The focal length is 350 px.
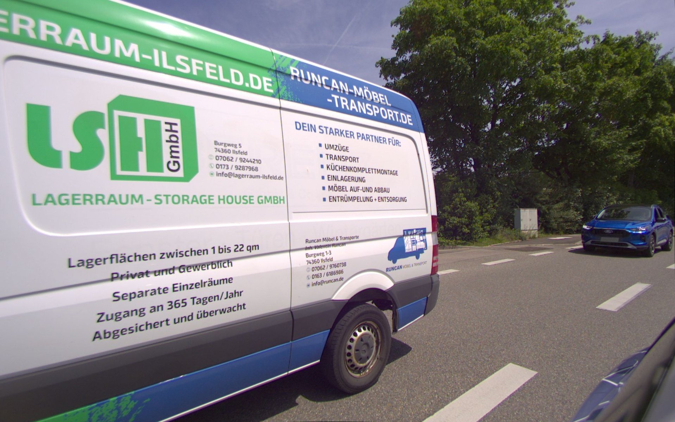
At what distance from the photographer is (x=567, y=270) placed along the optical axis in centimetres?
837

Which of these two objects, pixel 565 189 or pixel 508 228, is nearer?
pixel 508 228

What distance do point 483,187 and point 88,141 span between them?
16.4m

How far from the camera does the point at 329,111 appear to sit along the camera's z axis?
109 inches

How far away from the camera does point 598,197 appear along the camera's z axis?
759 inches

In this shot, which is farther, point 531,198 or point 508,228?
point 531,198

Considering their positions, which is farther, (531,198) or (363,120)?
(531,198)

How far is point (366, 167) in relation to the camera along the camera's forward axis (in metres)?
2.91

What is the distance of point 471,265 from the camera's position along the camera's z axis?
9157 millimetres

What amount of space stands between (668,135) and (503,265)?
25413mm

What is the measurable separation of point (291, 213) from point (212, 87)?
922mm

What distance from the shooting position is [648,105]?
20162 mm

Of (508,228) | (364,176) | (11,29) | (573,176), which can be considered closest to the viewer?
(11,29)

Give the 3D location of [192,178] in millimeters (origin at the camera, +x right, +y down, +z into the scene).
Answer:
(-818, -157, 2025)

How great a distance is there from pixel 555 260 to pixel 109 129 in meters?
11.3

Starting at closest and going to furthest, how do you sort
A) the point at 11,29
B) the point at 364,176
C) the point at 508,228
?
the point at 11,29
the point at 364,176
the point at 508,228

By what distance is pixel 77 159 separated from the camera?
166 cm

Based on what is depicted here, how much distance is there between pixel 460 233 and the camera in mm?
14780

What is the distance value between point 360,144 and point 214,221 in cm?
141

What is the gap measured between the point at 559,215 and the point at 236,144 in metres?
20.0

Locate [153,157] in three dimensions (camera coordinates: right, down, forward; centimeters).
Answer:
(-98, -26, 189)

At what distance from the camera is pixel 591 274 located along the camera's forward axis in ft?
25.7

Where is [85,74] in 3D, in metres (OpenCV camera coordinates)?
(-1.24, -0.64, 1.74)
